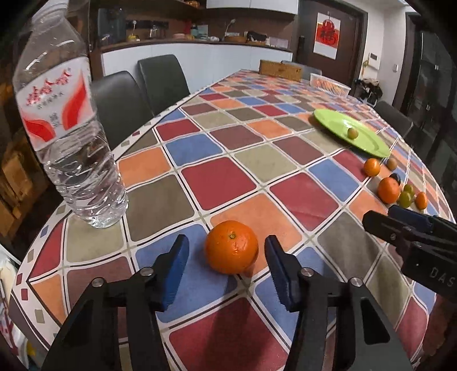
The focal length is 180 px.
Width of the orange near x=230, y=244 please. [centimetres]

3.6 cm

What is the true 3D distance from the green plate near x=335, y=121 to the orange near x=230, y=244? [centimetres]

42.9 cm

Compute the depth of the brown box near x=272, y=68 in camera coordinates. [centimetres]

78.6 cm

